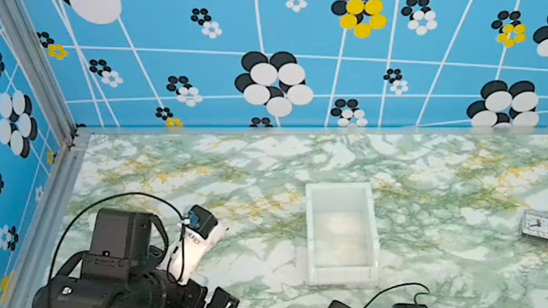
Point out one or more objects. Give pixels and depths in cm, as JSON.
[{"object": "small silver square object", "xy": [538, 225], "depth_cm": 104.2}]
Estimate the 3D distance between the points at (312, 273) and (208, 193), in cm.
29.5
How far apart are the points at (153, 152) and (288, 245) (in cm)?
36.9
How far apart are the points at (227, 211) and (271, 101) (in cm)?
27.2
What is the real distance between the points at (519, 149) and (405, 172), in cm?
25.2
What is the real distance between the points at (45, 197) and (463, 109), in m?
0.909
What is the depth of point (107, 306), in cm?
53.2
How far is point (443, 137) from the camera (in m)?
1.220
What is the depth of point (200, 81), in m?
1.172
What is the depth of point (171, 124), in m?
1.266
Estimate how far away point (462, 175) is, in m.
1.153
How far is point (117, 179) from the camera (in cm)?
114.8
